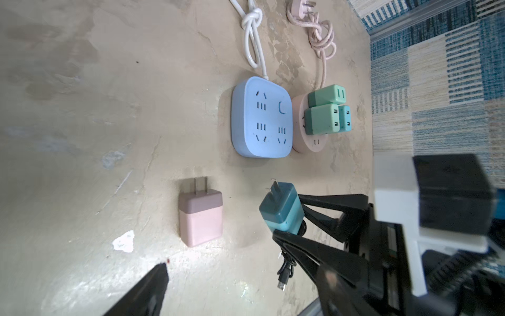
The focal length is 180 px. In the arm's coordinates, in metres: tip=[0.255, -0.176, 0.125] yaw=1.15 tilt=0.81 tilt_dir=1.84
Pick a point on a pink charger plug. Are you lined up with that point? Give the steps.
Pink charger plug: at (200, 204)
Going straight down, the gripper lands at: (170, 206)
Error right in the picture: about 0.020 m
Error up in the picture: about 0.004 m
Picture right, in the arm's axes = (cos(yaw), sin(yaw)) = (cos(1.15), sin(1.15)) = (0.408, 0.913)
Picture up, in the arm's axes = (-sin(yaw), cos(yaw)) = (-0.913, 0.408)
Move = error right * picture right + error up * picture up = 0.020 * (0.408, 0.913) + 0.004 * (-0.913, 0.408) = (0.005, 0.020) m
Target = tip + move = (0.255, -0.176) + (0.005, 0.020) = (0.260, -0.156) m
Distance to move = sqrt(0.005^2 + 0.020^2) = 0.021 m
Lined up (within 0.02 m)? 0.021 >= 0.02, so no
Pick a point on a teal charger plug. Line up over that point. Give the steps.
Teal charger plug: at (281, 210)
Going straight down, the gripper lands at: (170, 206)
Error right in the picture: about 0.078 m
Error up in the picture: about 0.000 m
Picture right, in the arm's axes = (cos(yaw), sin(yaw)) = (cos(1.15), sin(1.15)) = (0.408, 0.913)
Picture up, in the arm's axes = (-sin(yaw), cos(yaw)) = (-0.913, 0.408)
Move = error right * picture right + error up * picture up = 0.078 * (0.408, 0.913) + 0.000 * (-0.913, 0.408) = (0.032, 0.071) m
Target = tip + move = (0.255, -0.176) + (0.032, 0.071) = (0.287, -0.105) m
Distance to move = sqrt(0.032^2 + 0.071^2) = 0.078 m
Lined up already (within 0.02 m)? 0.078 >= 0.02, so no
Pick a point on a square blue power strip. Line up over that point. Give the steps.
Square blue power strip: at (262, 110)
Going straight down, the gripper lands at: (170, 206)
Error right in the picture: about 0.105 m
Error up in the picture: about 0.103 m
Picture right, in the arm's axes = (cos(yaw), sin(yaw)) = (cos(1.15), sin(1.15)) = (0.408, 0.913)
Picture up, in the arm's axes = (-sin(yaw), cos(yaw)) = (-0.913, 0.408)
Move = error right * picture right + error up * picture up = 0.105 * (0.408, 0.913) + 0.103 * (-0.913, 0.408) = (-0.051, 0.138) m
Target = tip + move = (0.255, -0.176) + (-0.051, 0.138) = (0.204, -0.038) m
Distance to move = sqrt((-0.051)^2 + 0.138^2) = 0.147 m
Lined up already (within 0.02 m)? 0.147 >= 0.02, so no
